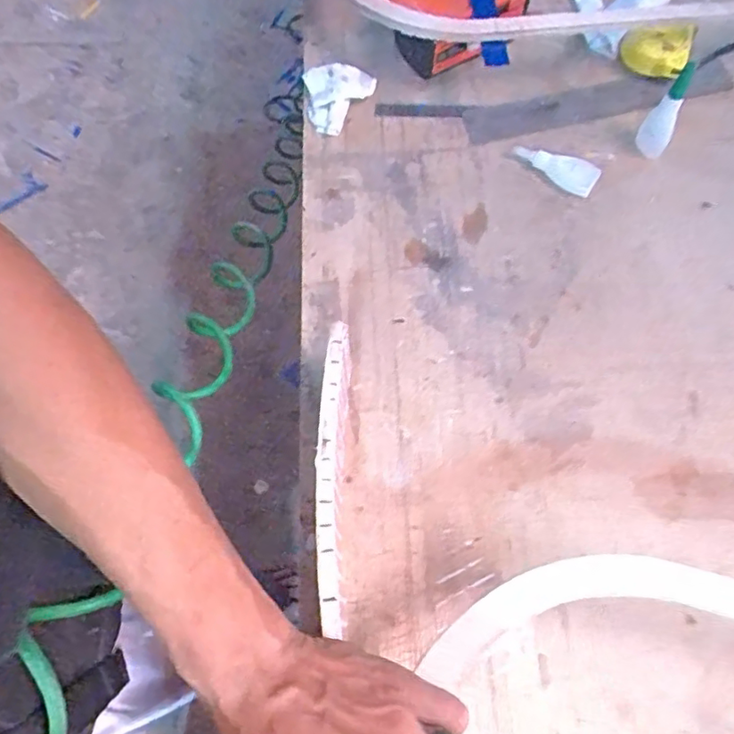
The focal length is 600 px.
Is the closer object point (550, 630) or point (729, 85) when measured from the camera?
point (550, 630)

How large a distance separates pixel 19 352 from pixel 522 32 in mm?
524

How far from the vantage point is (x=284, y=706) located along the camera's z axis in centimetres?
30.3

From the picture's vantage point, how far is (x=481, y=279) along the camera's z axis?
548 millimetres

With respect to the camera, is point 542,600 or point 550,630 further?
point 550,630

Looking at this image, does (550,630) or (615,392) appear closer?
(550,630)

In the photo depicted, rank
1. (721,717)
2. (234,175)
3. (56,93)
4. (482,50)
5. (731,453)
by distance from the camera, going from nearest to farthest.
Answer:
(721,717) < (731,453) < (482,50) < (234,175) < (56,93)

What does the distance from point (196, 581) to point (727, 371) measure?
0.446 metres

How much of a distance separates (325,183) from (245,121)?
46.65 inches

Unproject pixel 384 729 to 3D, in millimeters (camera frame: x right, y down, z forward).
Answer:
(9, 180, 298)

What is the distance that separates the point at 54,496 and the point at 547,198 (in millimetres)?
485

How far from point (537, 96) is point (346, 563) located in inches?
19.76

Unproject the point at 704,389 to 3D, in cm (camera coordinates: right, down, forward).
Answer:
(27.8, 1.9, 49.5)

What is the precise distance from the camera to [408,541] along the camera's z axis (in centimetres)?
46.5

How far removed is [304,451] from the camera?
0.488 metres

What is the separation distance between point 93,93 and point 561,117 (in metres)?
1.541

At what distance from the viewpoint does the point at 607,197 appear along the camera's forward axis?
57.4 centimetres

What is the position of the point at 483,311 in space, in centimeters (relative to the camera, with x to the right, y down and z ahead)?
(10.4, -5.0, 53.6)

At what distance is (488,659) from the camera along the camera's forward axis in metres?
0.426

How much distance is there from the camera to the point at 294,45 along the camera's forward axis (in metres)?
1.703

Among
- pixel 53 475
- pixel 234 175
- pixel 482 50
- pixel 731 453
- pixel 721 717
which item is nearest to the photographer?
pixel 53 475

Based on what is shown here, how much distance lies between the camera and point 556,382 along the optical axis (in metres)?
0.505

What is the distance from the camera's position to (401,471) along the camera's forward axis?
0.487 m
